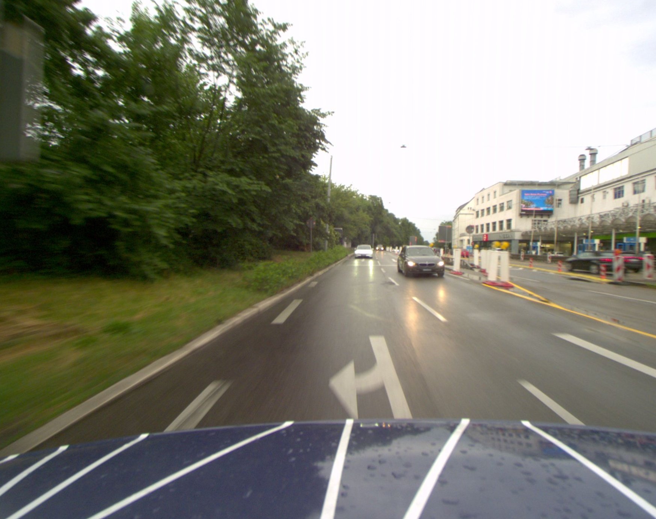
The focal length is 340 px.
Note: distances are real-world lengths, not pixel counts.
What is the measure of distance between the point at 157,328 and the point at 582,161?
254 feet

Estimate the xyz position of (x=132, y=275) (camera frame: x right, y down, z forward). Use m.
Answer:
(-4.72, 0.37, 8.70)

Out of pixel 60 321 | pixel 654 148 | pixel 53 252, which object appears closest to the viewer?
pixel 60 321

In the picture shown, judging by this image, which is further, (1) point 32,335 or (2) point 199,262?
(2) point 199,262

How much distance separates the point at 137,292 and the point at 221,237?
569 centimetres

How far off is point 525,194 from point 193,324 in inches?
2809

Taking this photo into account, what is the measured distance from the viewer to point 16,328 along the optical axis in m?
5.33

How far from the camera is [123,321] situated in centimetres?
613

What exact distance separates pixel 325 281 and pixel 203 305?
302 inches

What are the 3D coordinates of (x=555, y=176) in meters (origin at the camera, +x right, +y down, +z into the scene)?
(51.84, -18.71, 73.69)

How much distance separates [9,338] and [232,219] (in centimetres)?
763

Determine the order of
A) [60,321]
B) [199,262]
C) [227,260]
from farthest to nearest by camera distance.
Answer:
[227,260] > [199,262] > [60,321]

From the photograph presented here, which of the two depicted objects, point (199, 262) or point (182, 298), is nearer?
point (182, 298)

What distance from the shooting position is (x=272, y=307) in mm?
9188

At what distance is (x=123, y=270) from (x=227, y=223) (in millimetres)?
3566

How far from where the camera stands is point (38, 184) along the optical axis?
677cm

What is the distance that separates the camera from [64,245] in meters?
8.19

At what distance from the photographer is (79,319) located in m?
6.11

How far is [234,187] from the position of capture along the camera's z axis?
10690 mm

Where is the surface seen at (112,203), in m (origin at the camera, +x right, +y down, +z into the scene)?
(-4.90, -1.29, 8.19)

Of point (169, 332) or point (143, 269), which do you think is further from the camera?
point (143, 269)

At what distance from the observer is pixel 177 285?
948cm

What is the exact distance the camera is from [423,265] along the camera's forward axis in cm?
1596
